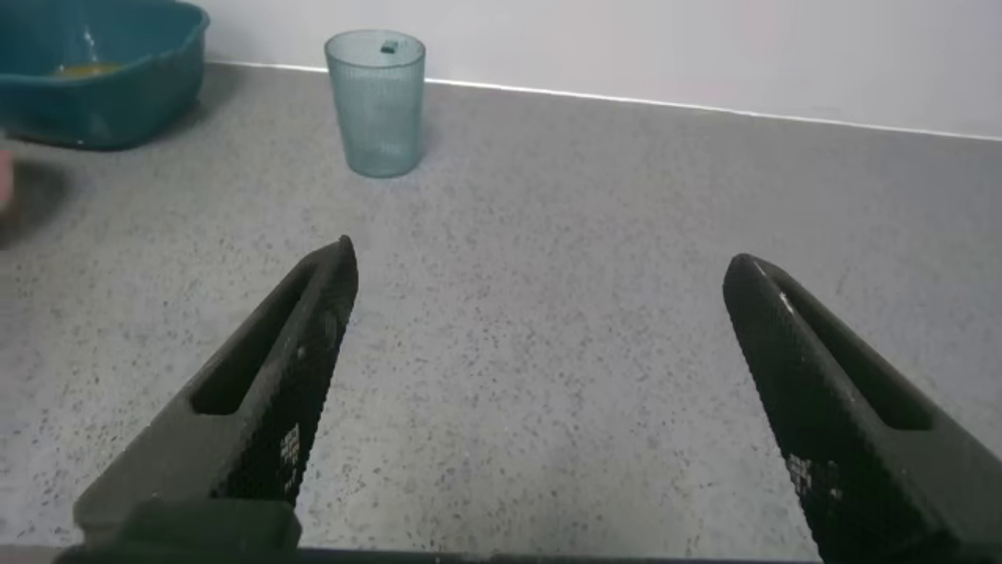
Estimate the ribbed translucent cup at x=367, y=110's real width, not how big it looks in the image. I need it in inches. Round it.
roughly 3 in
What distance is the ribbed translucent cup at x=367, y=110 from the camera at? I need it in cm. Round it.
roughly 43 cm
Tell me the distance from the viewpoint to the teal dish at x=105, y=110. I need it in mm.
roughly 433 mm
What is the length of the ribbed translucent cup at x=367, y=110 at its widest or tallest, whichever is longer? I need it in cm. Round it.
roughly 13 cm
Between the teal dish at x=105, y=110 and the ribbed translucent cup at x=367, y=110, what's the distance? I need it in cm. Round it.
roughly 23 cm
